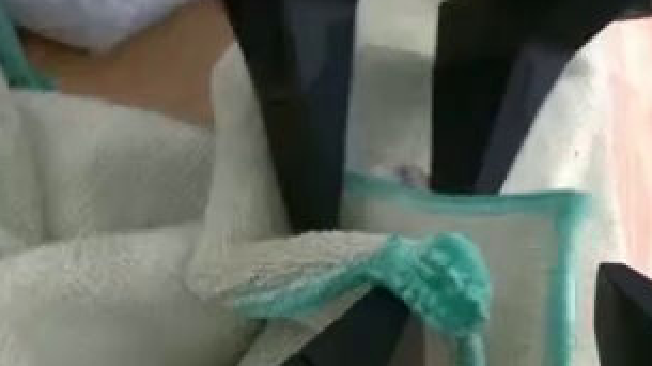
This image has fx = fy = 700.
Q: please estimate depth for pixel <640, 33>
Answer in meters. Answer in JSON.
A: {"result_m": 0.405}
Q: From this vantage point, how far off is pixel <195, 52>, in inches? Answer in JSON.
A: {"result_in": 8.9}
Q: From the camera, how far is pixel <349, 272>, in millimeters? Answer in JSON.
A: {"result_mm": 116}
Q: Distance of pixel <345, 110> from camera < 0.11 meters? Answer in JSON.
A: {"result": false}
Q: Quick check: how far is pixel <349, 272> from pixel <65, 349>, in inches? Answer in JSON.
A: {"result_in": 2.1}
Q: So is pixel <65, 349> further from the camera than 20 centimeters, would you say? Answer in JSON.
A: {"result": false}
